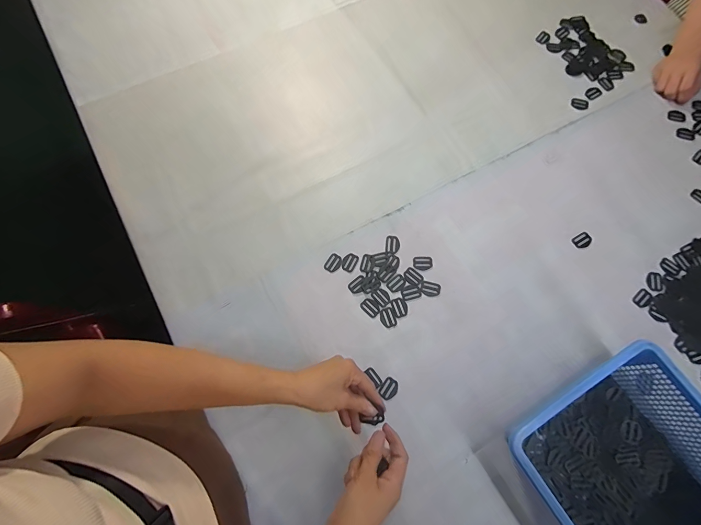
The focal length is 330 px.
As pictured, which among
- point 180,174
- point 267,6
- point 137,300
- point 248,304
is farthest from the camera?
point 137,300

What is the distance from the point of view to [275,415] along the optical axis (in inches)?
20.51

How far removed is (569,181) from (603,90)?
225 mm

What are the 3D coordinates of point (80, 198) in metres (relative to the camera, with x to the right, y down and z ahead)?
(-0.589, -0.140, 0.729)

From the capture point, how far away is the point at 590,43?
0.686m

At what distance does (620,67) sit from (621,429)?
0.675 m

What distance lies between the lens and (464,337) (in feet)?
1.771

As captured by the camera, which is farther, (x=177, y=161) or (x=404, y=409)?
(x=177, y=161)

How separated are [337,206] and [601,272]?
1.521 feet

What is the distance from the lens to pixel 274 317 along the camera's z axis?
1.836 ft

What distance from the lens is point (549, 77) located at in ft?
2.207

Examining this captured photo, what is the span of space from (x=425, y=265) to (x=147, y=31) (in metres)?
0.788

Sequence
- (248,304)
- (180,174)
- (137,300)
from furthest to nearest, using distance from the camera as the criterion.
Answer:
(137,300)
(180,174)
(248,304)

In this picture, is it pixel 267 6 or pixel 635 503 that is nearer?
pixel 635 503

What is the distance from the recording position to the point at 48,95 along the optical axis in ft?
4.997

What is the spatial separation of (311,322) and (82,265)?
1.923ft

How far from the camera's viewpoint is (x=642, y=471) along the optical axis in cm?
46.7

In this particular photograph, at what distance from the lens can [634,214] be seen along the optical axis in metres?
0.585

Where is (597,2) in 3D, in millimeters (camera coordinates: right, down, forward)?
(541, -570, 734)

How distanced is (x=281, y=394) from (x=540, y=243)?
0.488 meters

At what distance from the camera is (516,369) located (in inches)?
20.70

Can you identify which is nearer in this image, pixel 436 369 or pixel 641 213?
pixel 436 369

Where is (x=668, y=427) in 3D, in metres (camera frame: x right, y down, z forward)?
(0.435, 0.226, 0.457)
